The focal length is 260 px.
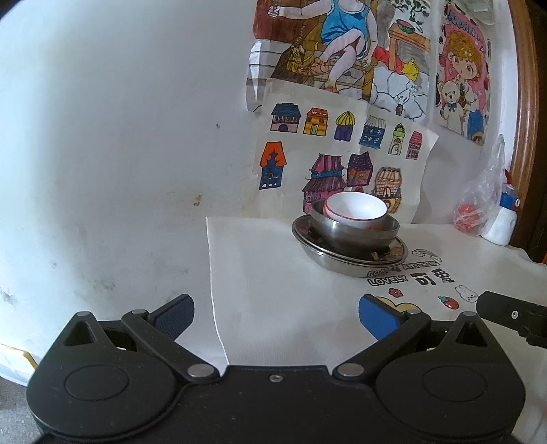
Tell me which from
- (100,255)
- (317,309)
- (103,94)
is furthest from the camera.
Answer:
(100,255)

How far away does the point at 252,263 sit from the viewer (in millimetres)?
316

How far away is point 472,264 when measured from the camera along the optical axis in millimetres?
378

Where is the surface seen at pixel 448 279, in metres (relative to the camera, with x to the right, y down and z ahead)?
(0.265, 0.068, 0.326)

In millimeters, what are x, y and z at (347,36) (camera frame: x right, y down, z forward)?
(128, -354, 338)

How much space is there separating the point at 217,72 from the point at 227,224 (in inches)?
9.68

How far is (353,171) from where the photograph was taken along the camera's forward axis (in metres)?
0.452

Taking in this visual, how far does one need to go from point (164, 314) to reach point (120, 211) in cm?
35.7

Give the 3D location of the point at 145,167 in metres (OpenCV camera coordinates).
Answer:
(-0.210, -0.110, 0.363)

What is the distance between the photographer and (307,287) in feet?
0.925

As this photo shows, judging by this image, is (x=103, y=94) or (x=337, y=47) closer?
(x=103, y=94)

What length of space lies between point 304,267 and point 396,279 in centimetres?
12.8

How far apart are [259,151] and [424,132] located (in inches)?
14.20

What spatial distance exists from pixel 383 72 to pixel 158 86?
15.79 inches

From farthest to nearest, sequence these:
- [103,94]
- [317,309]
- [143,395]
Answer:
[103,94] → [317,309] → [143,395]

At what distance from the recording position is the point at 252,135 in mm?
387

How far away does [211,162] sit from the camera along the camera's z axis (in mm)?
390

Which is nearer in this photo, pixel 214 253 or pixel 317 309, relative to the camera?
pixel 317 309

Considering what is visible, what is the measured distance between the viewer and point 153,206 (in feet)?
1.291

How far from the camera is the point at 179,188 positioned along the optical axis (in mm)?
394

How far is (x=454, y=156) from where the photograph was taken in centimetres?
50.9

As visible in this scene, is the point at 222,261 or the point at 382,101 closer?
the point at 222,261

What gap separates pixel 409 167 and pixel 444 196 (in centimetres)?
16.0
